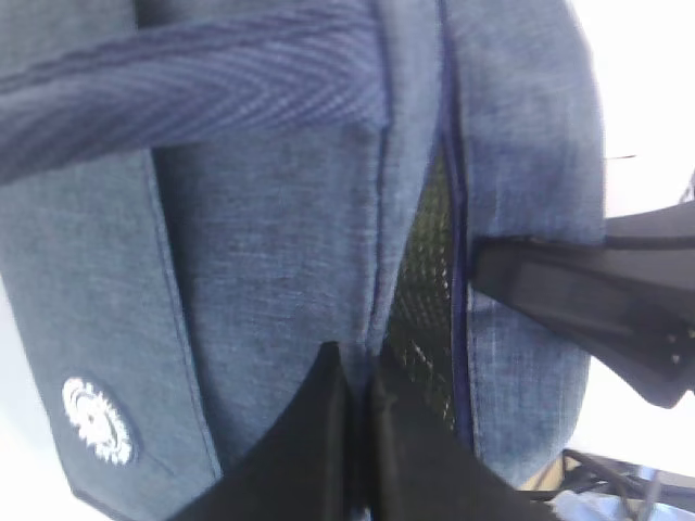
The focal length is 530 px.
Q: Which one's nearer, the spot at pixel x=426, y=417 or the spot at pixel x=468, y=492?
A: The spot at pixel x=468, y=492.
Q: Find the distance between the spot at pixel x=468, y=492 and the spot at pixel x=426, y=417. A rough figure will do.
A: Around 0.02m.
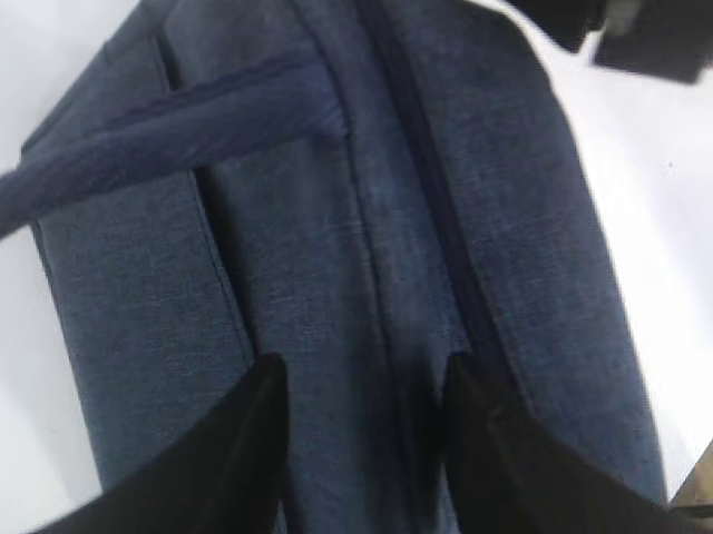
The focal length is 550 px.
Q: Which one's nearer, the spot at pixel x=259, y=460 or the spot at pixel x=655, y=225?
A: The spot at pixel x=259, y=460.
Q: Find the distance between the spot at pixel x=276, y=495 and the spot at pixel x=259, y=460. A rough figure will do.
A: Around 0.02m.
